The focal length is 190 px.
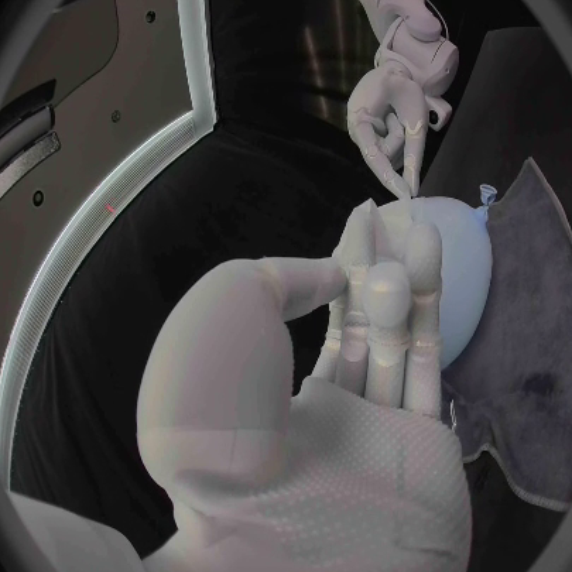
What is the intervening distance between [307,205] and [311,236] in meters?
0.176

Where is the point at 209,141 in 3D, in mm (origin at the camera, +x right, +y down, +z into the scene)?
(-618, -924, 1312)

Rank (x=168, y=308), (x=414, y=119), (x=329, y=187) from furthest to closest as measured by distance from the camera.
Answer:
(x=329, y=187)
(x=168, y=308)
(x=414, y=119)

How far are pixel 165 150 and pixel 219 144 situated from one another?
0.415 m

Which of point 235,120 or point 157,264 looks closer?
point 157,264

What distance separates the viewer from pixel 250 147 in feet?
4.088

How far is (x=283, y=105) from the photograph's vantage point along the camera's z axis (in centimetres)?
109.3

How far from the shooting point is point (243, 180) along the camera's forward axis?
111.6 cm

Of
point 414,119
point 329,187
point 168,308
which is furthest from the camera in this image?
point 329,187

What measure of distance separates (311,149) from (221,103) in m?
0.860

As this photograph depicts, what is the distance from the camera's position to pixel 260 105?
116.1 centimetres

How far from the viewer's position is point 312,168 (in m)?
1.136

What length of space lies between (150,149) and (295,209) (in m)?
1.115

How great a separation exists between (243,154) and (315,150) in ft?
1.649

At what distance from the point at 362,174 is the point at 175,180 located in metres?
1.274

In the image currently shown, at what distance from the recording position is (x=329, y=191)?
1.058 meters

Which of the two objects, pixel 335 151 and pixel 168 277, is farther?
pixel 335 151

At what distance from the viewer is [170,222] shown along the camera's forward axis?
1.000 meters

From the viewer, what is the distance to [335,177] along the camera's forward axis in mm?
1105

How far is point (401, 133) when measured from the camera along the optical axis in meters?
0.182

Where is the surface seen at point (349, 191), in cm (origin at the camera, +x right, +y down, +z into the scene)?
(37.6, -45.7, 105.7)

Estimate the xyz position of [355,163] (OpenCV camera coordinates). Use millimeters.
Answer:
(445, -648, 1108)

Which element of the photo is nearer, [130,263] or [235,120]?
[130,263]
